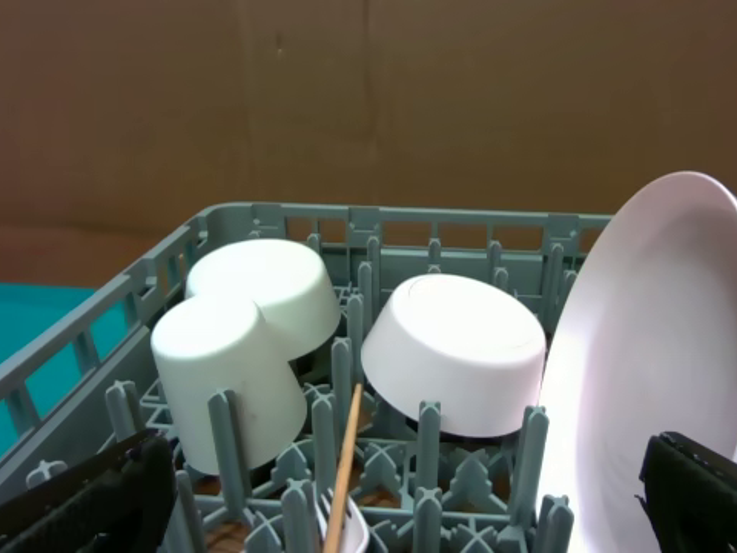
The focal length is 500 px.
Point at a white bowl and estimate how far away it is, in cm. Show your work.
Position in the image: (455, 343)
Endpoints: (376, 321), (538, 387)
Apparent span = sqrt((538 - 376)**2 + (387 - 321)**2) = 175 px
Physical span ~ 10.3 cm
Distance from the camera = focal length * physical span / apparent span = 500 * 10.3 / 175 = 29.4 cm
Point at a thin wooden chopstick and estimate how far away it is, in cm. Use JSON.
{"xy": [337, 523], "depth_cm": 23.5}
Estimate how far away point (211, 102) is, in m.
0.599
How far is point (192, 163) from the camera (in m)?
0.635
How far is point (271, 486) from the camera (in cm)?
29.0
